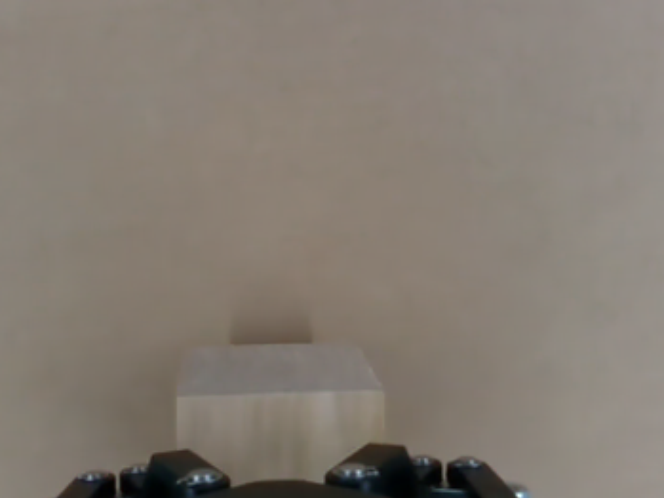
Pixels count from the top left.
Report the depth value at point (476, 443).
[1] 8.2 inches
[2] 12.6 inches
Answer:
2
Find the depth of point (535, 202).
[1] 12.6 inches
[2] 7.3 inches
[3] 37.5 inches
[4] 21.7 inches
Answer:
1
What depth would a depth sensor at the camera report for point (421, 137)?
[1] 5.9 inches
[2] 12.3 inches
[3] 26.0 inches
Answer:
2
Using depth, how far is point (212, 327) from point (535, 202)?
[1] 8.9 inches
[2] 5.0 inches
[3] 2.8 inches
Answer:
2
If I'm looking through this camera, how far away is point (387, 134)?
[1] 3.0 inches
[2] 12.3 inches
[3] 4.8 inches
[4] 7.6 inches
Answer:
2
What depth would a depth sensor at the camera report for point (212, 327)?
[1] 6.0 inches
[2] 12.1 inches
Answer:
2
